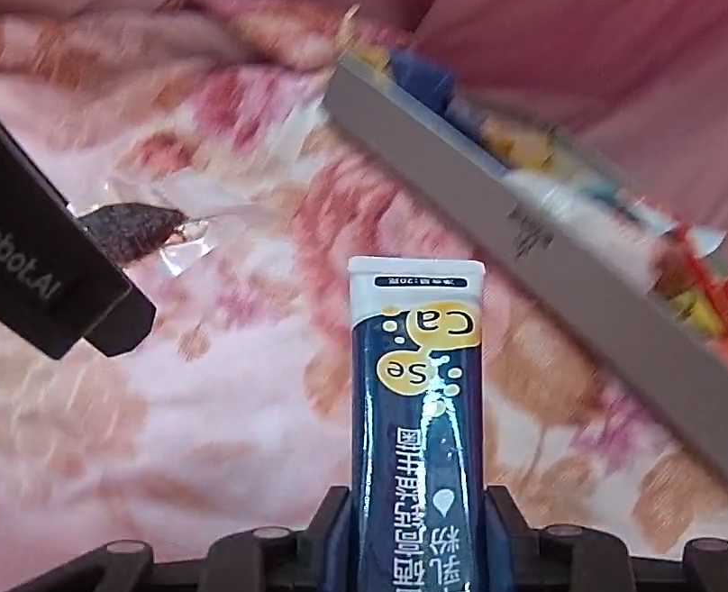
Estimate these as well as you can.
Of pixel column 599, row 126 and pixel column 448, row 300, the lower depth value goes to pixel column 448, row 300.
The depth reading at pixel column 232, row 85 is 42.7 cm.
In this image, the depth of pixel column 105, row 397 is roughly 22.1 cm.
